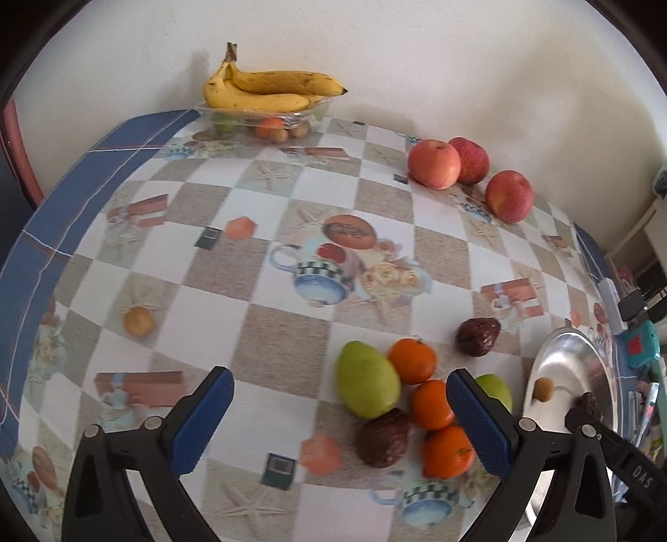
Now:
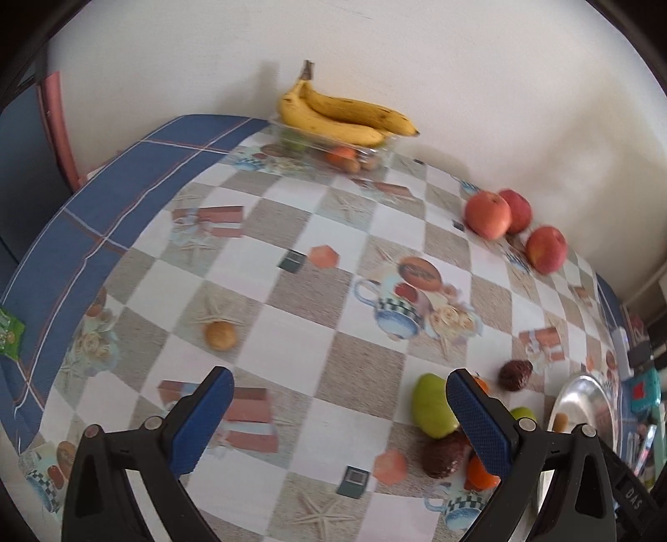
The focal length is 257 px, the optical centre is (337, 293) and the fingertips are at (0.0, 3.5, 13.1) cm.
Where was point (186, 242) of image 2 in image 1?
[117, 238]
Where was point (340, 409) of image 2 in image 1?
[256, 388]
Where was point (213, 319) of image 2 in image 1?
[133, 307]
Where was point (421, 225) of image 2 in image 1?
[354, 182]
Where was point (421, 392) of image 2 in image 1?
[344, 364]
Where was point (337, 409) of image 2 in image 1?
[252, 389]
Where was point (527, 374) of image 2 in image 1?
[492, 334]
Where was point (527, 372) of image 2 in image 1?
[493, 332]
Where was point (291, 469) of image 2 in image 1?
[210, 456]
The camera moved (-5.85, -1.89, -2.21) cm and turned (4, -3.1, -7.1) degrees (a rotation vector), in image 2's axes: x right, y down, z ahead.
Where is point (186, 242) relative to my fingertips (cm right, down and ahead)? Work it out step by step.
Same point in image 1: (117, 238)
Lens distortion: too large to triangulate
Depth ≈ 23.6 cm
Right of the camera ≈ -16.1 cm
Down from the camera ≈ -5.4 cm
From the fingertips = (right, down, depth) − fingertips = (-16.1, -5.4, 23.6) − (0.0, 3.5, 13.1) = (-16.1, -8.9, 10.5) cm
If I closed now, would that point be between the fingertips? no
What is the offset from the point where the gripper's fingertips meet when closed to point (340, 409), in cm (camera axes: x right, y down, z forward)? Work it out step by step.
Same point in image 1: (256, 388)
Lens distortion: too large to triangulate
Depth ≈ 18.4 cm
Right of the camera ≈ 0.2 cm
Down from the camera ≈ 9.0 cm
From the fingertips = (right, down, depth) − fingertips = (0.2, 9.0, 18.4) − (0.0, 3.5, 13.1) = (0.2, 5.5, 5.3) cm
If I closed now, would that point be between the fingertips? no
